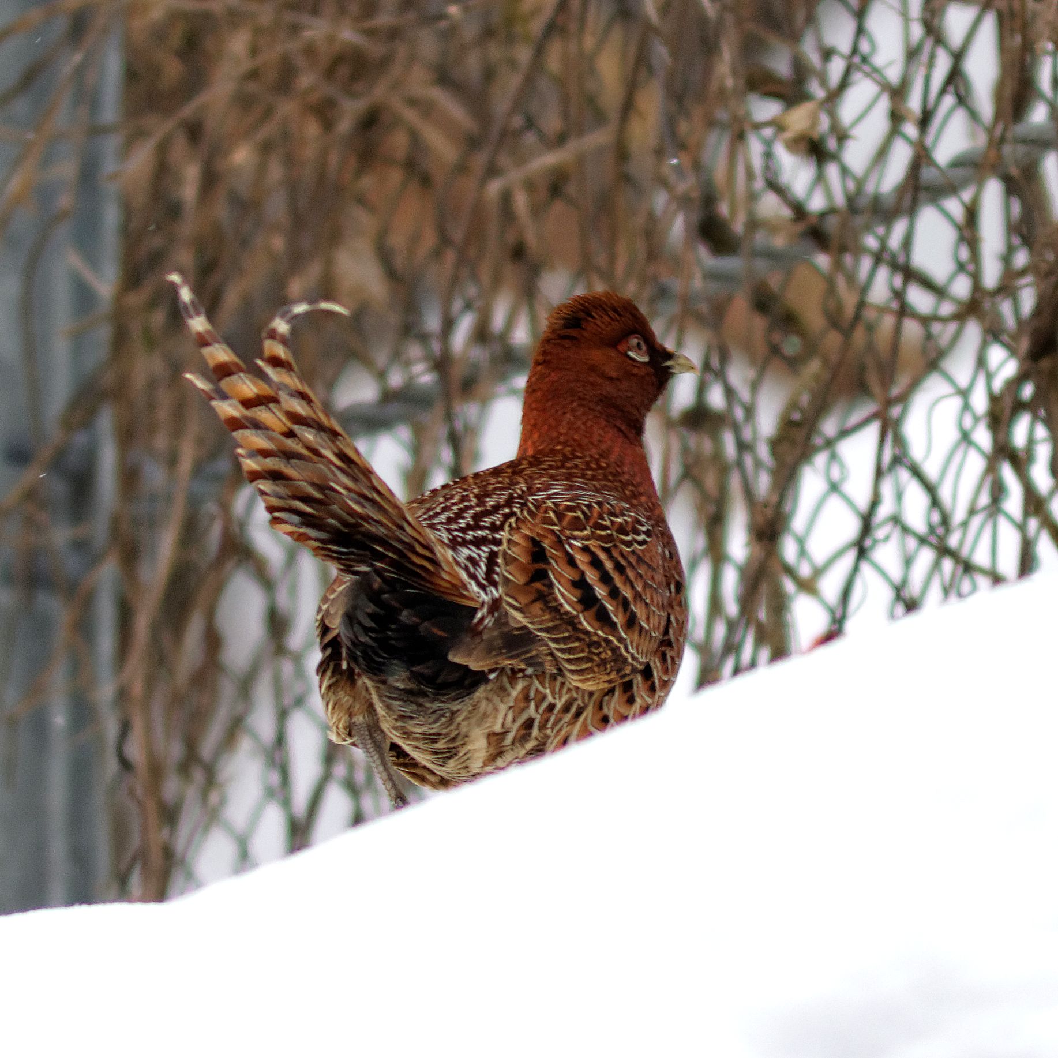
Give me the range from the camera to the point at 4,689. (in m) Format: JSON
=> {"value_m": 1.425}
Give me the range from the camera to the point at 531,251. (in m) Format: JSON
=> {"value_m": 1.332}
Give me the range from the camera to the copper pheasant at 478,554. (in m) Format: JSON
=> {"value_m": 1.045}
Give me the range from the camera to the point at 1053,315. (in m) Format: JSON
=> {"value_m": 1.112}
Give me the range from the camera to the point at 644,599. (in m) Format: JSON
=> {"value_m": 1.064}
